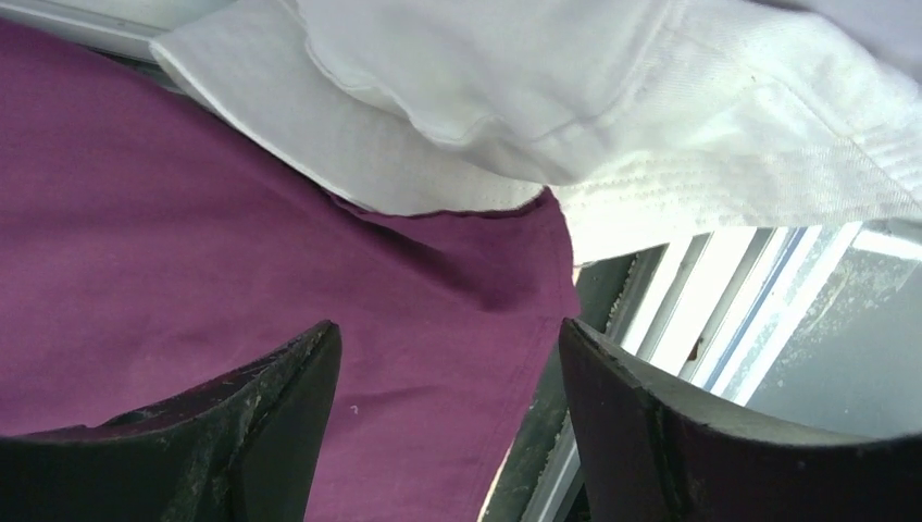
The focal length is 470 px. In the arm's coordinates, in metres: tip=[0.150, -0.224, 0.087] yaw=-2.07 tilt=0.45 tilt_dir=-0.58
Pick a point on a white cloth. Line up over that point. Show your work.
White cloth: pixel (702, 114)
Where the gripper would land: (445, 251)
Gap right in the image ≈ 0.068 m
Gap up in the image ≈ 0.066 m
Image right, in the arm's axes = (cos(yaw), sin(yaw)) = (cos(-2.07), sin(-2.07)) = (-0.479, -0.878)
Image up, in the arm's axes = (-sin(yaw), cos(yaw)) = (0.878, -0.479)
Move = gap right · image right + gap up · image up = 0.068 · (-0.479, -0.878) + 0.066 · (0.878, -0.479) = (0.025, -0.091) m
Target = tip + move = (0.150, -0.224) + (0.025, -0.091) = (0.175, -0.315) m
Length of the move = √(0.025² + (-0.091)²) = 0.094 m
Lined up already (within 0.02 m)? 0.094 ≥ 0.02, so no
